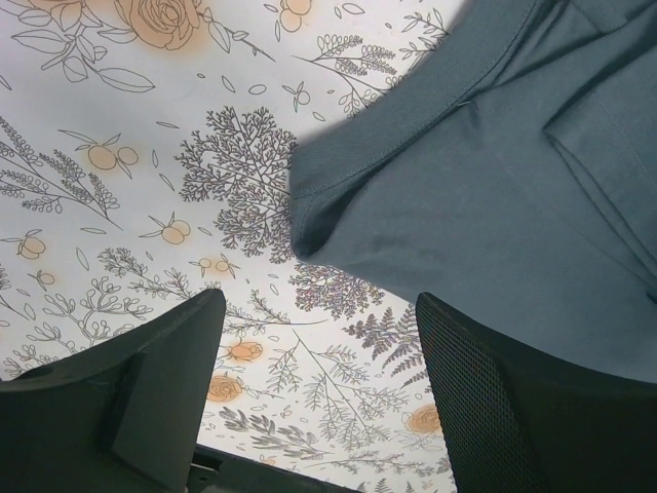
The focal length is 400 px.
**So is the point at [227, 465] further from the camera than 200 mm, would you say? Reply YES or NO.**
YES

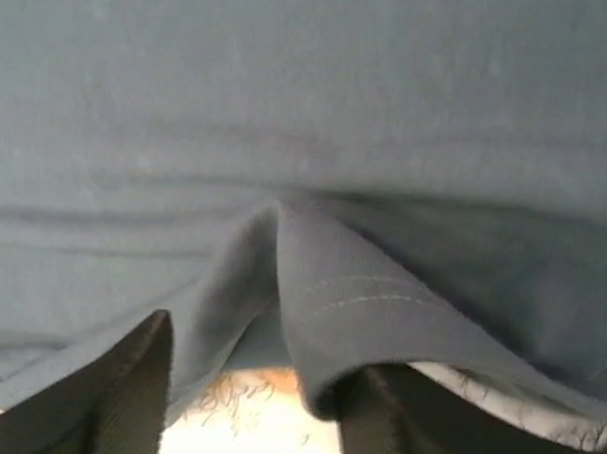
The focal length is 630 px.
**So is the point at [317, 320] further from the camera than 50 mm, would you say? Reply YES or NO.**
YES

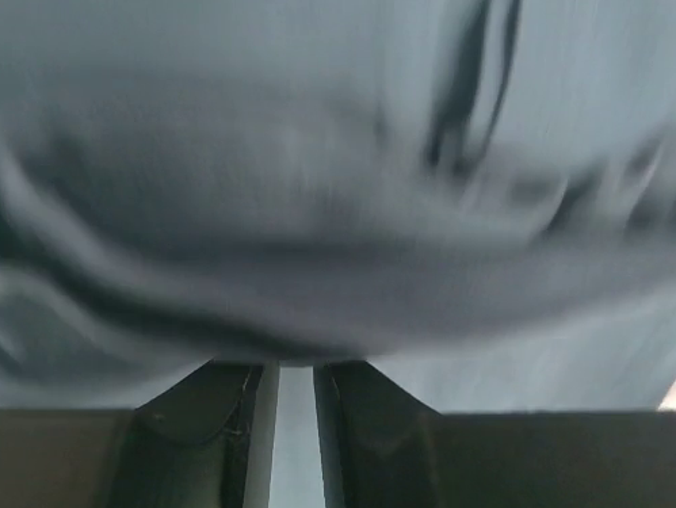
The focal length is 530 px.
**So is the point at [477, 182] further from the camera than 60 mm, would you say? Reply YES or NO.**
YES

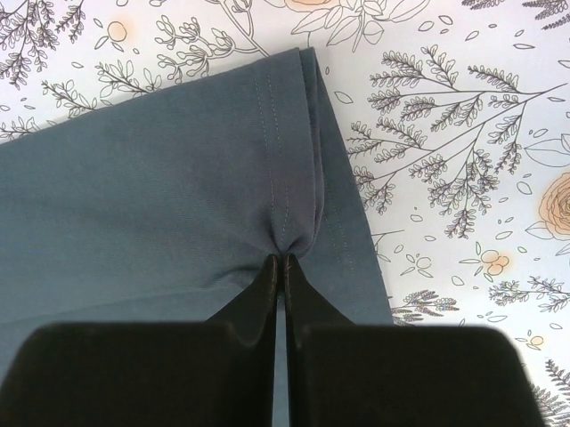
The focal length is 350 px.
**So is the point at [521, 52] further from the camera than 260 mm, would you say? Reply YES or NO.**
NO

